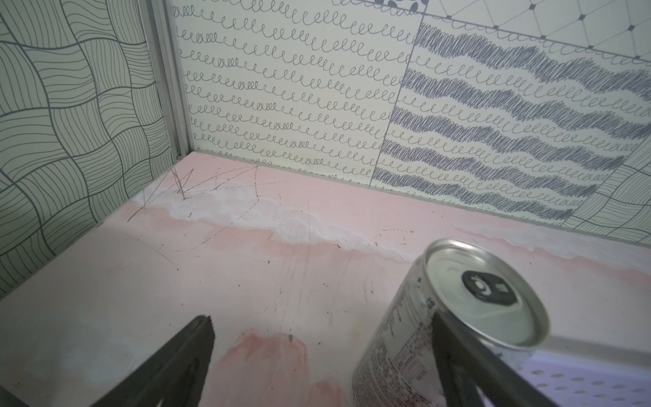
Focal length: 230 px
- TCP lateral offset to the silver-white can at x=459, y=280 (centimeters): right 6.6
- wrist cam up-down from the gripper axis to the silver-white can at x=459, y=280 (centimeters): up 0.6
- fingertip advance needed to reach the silver-white can at x=459, y=280 (centimeters): 1.8
